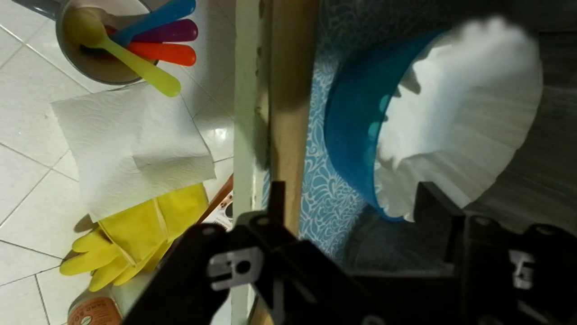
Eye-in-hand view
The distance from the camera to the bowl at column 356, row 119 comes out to 18.1 centimeters.
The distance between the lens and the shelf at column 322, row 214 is 23.6 centimeters.
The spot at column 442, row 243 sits 13.8 centimeters from the camera.
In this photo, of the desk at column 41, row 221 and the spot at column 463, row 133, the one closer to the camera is the spot at column 463, row 133.
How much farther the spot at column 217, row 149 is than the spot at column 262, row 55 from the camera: 44.1 centimeters.
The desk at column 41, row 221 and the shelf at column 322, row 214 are 42.1 centimeters apart.
